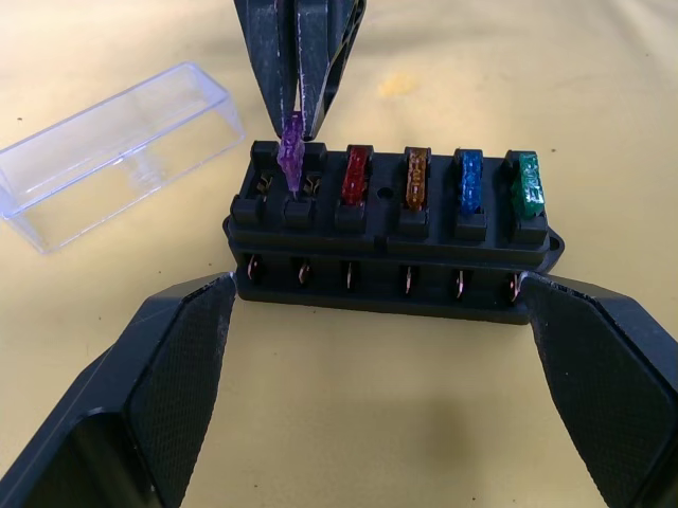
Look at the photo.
Input: Could you work out the distance between the fuse box seen at 393,239 and the point at 431,352?
Output: Around 1.5 in.
Input: Could you work out the distance between the point at 204,386 and the point at 355,380?
Output: Around 2.1 in.
Input: Could you work out the distance between the point at 416,256 and the point at 274,252?
Output: Around 1.7 in.
Input: Could you work out the distance between the point at 257,42 and the point at 378,125?
Output: Around 3.5 in.
Input: Given the point at 378,125 and the point at 431,352, return the one farther from the camera.
Output: The point at 378,125 is further away.
Input: So which is further, the point at 204,386 or the fuse box seen at 393,239?
Output: The fuse box seen at 393,239 is farther.
